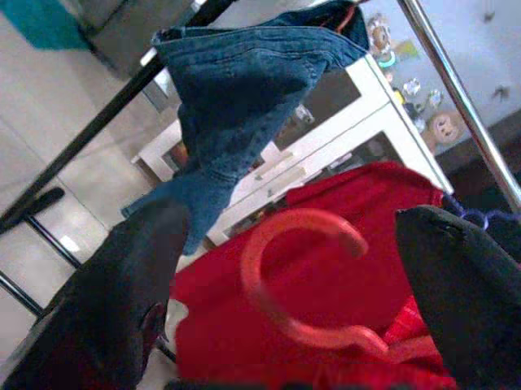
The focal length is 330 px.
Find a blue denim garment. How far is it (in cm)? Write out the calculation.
Location: (241, 79)
Edges: (154, 37), (272, 138)
Size in pixels = √((272 − 154)² + (138 − 37)²) = 155 px
Physical size ≈ 20.2 cm
Depth = focal length × physical size / size in pixels = 330 × 20.2 / 155 = 43.0 cm
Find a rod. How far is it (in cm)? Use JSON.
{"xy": [10, 286], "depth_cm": 66.4}
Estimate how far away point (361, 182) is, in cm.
66.5
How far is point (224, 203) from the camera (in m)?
0.471
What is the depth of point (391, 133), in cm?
103.0
